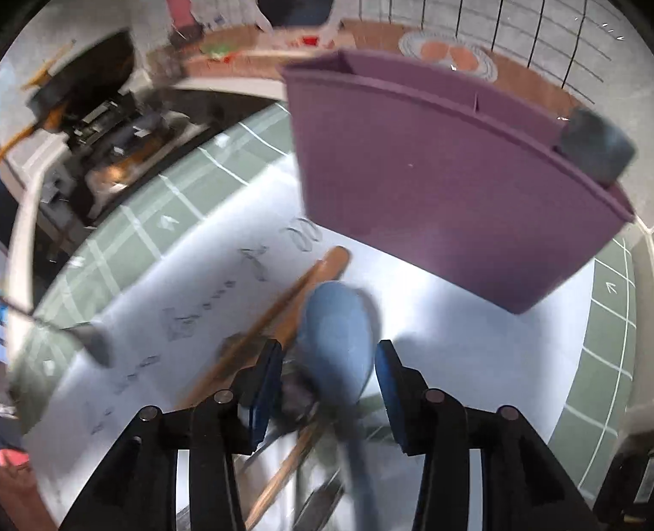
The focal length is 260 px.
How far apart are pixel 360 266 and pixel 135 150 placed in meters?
0.286

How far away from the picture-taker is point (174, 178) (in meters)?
0.206

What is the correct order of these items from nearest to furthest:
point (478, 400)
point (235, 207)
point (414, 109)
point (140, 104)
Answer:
point (414, 109) < point (478, 400) < point (235, 207) < point (140, 104)

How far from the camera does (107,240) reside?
173mm

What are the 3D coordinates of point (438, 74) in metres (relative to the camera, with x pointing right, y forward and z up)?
(0.068, 0.119, 0.119)

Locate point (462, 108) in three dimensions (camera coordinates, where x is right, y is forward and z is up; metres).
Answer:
(0.050, 0.075, 0.059)

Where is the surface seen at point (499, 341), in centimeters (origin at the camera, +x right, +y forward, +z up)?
(10.6, 13.2, -4.5)

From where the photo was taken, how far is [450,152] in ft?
0.304

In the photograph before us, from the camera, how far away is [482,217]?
10.7cm

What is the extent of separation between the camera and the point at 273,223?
0.185 m

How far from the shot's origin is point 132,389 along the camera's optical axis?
11.9 centimetres

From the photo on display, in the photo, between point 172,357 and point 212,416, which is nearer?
point 212,416

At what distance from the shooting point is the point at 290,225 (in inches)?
7.24

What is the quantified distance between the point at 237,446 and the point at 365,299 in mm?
108

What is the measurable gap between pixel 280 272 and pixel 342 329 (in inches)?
2.29

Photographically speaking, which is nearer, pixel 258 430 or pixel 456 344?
pixel 258 430

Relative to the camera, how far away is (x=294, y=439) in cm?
11.2

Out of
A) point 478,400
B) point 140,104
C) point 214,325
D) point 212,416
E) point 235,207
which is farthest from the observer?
point 140,104

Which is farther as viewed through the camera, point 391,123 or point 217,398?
point 391,123

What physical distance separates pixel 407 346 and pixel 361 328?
0.102 ft

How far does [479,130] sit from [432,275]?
10.0 cm

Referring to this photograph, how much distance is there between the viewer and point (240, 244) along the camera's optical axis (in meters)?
0.177

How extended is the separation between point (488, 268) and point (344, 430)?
0.117 meters
